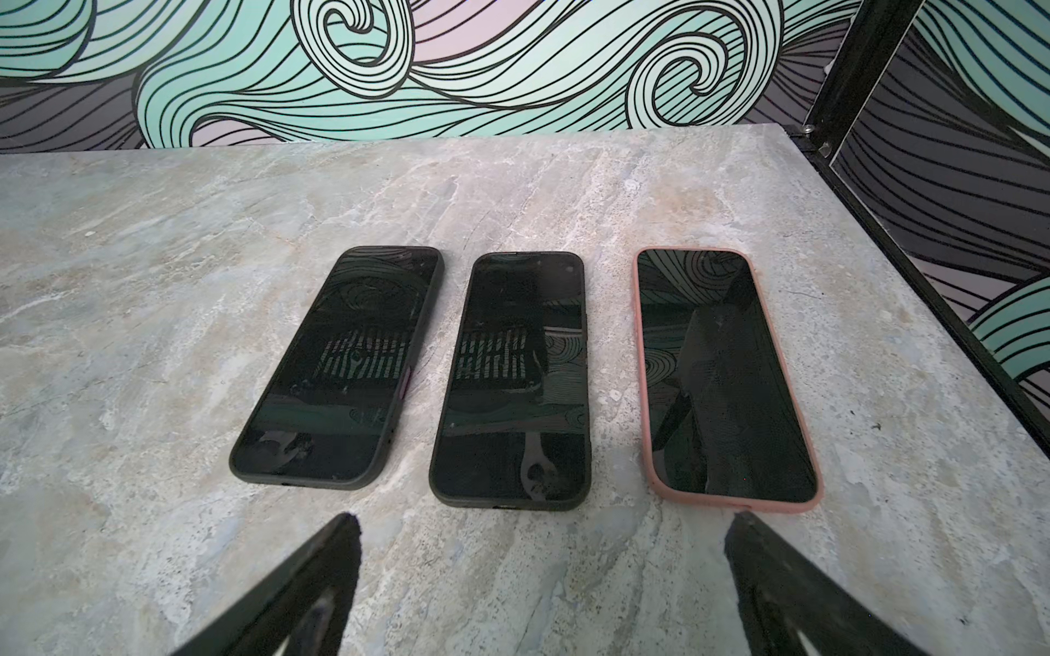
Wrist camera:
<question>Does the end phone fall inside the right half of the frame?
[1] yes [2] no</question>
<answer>[2]</answer>
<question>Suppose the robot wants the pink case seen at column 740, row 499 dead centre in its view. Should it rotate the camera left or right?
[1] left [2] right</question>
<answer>[2]</answer>
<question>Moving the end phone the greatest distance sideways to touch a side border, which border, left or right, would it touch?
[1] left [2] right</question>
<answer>[2]</answer>
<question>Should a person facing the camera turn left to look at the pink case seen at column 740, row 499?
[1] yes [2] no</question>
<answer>[1]</answer>
